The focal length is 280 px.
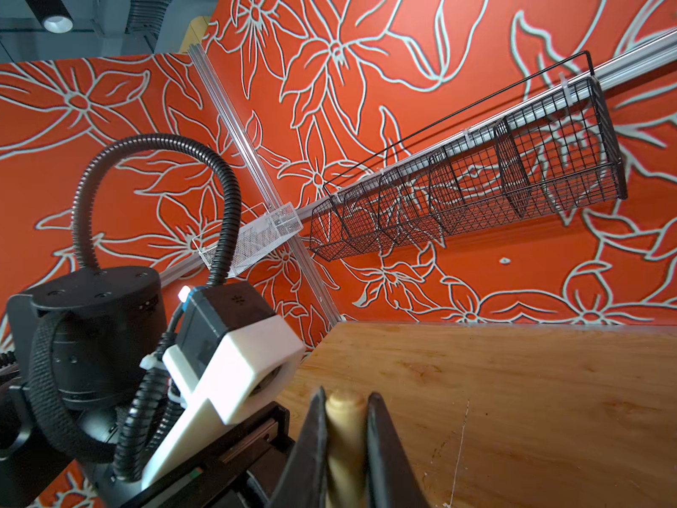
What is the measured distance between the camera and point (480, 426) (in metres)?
0.462

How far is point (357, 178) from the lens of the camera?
2.330ft

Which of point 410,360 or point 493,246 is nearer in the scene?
point 493,246

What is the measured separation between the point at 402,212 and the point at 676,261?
0.460 metres

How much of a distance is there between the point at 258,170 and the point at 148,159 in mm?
294

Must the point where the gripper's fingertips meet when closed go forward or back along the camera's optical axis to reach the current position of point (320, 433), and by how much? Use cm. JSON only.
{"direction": "back", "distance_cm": 2.0}

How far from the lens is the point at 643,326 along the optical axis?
467 millimetres

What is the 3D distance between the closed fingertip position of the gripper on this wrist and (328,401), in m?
0.017

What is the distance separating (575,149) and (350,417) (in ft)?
1.756

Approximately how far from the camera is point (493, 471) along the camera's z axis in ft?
1.309

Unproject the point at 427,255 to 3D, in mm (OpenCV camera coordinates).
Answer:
(223, 4, 703)

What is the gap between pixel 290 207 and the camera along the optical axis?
85.0cm

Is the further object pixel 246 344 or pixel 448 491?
pixel 448 491

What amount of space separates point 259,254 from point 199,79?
0.537 m

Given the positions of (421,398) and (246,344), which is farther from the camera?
(421,398)

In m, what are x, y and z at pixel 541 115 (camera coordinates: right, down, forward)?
(0.307, -0.195, 0.415)

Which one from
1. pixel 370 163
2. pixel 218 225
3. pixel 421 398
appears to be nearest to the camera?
pixel 421 398

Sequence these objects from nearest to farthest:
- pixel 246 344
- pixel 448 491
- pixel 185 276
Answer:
pixel 246 344
pixel 448 491
pixel 185 276

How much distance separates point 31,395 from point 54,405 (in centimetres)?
1.2

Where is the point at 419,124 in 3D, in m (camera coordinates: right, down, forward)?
(0.160, -0.240, 0.554)

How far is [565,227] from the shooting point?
49.3 centimetres

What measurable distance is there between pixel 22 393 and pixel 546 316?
2.430 ft

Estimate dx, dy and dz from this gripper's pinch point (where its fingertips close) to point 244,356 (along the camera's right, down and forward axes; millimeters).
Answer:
(-43, -9, 24)

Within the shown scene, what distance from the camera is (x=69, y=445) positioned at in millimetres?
148

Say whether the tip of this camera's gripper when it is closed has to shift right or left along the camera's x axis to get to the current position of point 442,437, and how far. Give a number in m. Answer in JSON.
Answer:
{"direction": "right", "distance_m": 0.171}

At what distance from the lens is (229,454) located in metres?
0.159

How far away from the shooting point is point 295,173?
0.845 m
